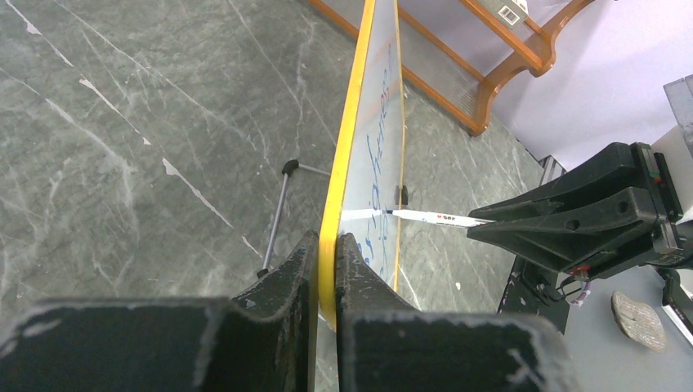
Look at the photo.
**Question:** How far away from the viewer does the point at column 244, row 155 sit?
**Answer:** 40.2 centimetres.

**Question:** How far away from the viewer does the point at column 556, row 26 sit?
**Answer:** 60.7 centimetres.

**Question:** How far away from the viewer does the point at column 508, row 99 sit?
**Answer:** 76.9 centimetres.

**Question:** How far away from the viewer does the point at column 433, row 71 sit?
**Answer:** 68.3 centimetres.

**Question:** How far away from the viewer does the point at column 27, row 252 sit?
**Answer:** 27.0 centimetres.

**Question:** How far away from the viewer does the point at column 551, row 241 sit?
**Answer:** 26.9 centimetres.

